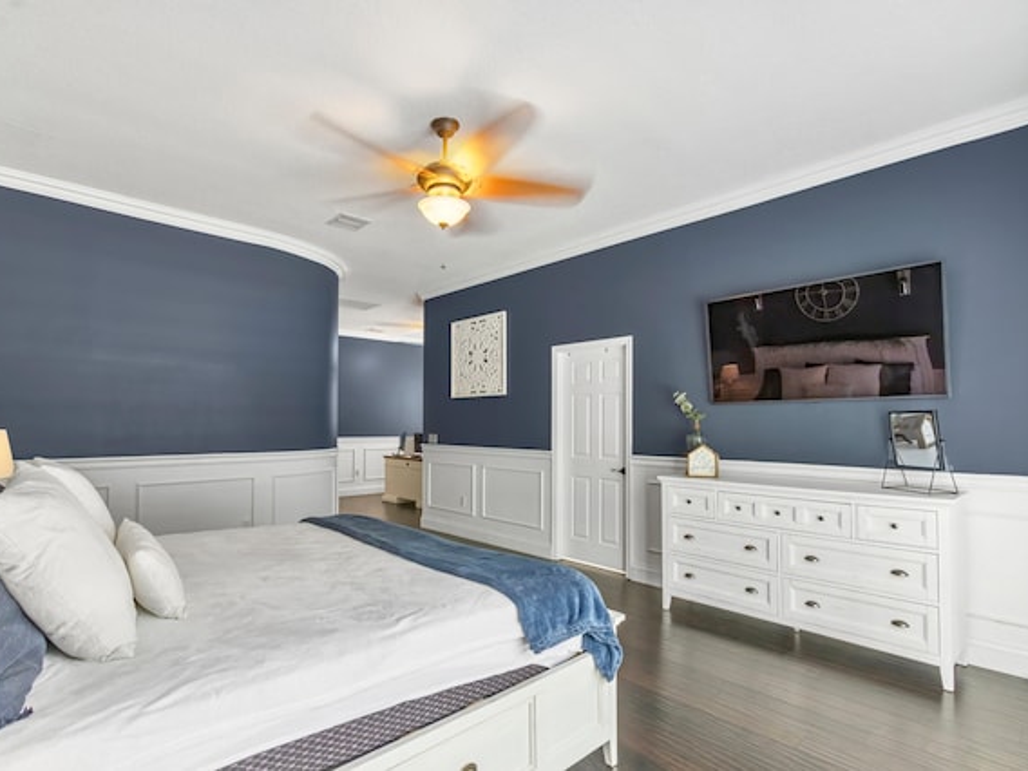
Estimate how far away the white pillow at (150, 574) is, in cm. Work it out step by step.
Edge pixels: (130, 519), (165, 618)
Physical span ≈ 31.9 cm
Span in pixels = √((165 − 130)² + (618 − 519)²) = 105 px
Focal length ≈ 560 px
Depth = focal length × physical span ÷ span in pixels = 560 × 31.9 ÷ 105 = 170.1 cm
